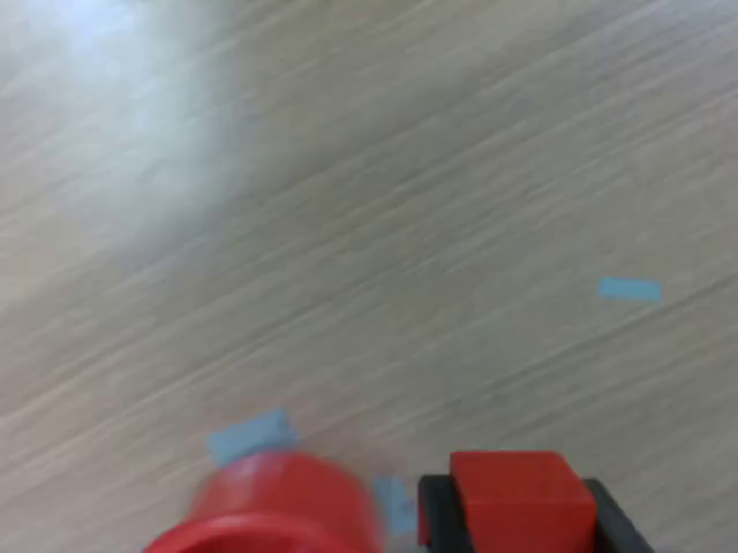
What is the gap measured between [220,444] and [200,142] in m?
0.118

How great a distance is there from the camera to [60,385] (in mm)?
276

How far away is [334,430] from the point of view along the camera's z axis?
280 millimetres

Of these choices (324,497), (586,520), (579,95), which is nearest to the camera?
(586,520)

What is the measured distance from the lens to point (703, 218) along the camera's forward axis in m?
0.268

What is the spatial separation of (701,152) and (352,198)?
0.428 ft

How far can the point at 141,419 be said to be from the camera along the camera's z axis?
27.9cm

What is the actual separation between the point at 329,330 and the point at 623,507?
139 mm

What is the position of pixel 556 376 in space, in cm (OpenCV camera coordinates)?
(7.4, 3.8, 27.7)

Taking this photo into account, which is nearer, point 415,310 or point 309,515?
point 309,515

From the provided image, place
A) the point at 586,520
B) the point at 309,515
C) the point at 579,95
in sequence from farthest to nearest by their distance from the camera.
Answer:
the point at 579,95
the point at 309,515
the point at 586,520

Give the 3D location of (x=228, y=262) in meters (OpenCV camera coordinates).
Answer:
(-0.053, -0.006, 0.269)

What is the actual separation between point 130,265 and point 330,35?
0.372ft

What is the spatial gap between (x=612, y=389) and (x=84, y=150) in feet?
0.723

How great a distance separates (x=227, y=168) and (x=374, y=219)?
0.058 metres

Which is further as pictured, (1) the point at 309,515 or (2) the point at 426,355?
(2) the point at 426,355

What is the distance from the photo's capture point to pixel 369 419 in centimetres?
28.0

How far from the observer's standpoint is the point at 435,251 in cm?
26.9

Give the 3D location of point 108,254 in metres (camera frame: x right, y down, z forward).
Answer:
(-0.098, -0.009, 0.268)

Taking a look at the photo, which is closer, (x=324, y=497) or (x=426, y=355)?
(x=324, y=497)

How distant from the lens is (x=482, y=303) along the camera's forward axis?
0.894 feet

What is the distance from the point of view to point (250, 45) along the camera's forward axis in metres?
0.256

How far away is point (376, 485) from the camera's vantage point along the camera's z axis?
0.933ft
